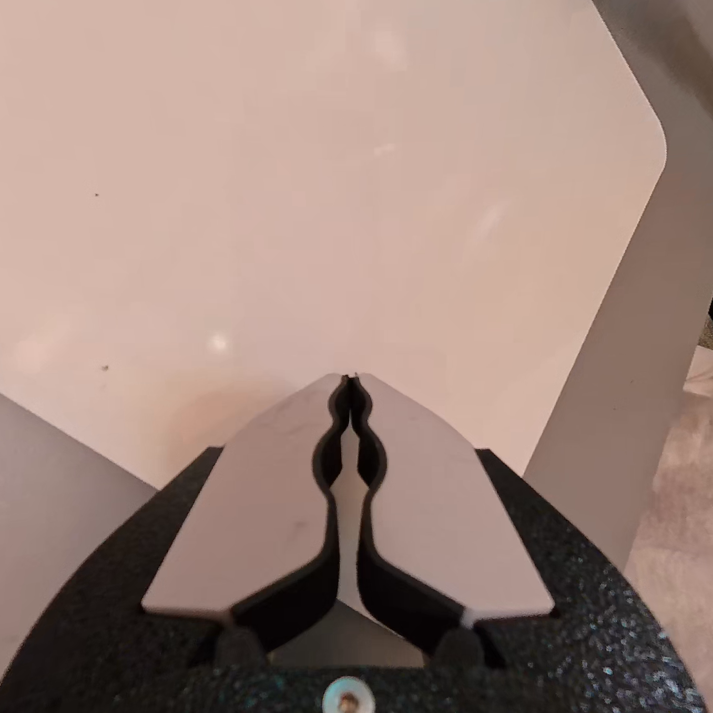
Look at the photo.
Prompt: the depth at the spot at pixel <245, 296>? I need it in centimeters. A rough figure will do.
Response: The spot at pixel <245, 296> is at a depth of 14 cm.

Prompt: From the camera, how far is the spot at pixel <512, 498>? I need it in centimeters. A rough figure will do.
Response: The distance between the lens and the spot at pixel <512, 498> is 8 cm.

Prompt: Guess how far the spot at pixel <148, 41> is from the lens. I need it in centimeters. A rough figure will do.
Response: The distance between the lens and the spot at pixel <148, 41> is 14 cm.

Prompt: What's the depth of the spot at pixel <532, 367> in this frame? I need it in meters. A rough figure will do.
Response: The z-distance from the camera to the spot at pixel <532, 367> is 0.20 m.

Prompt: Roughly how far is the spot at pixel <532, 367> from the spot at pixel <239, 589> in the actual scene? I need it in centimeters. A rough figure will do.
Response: The spot at pixel <239, 589> lies at a distance from the spot at pixel <532, 367> of about 17 cm.

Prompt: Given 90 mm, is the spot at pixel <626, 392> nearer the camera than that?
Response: no

